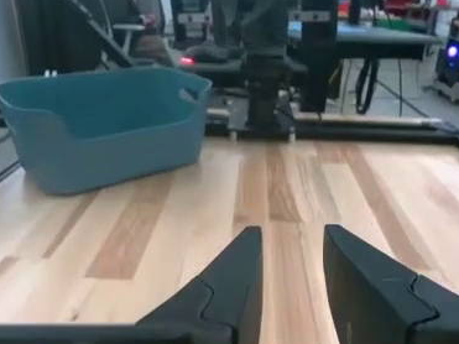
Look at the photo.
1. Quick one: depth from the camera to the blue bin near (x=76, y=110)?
64 cm
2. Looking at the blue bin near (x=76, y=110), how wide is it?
25 cm
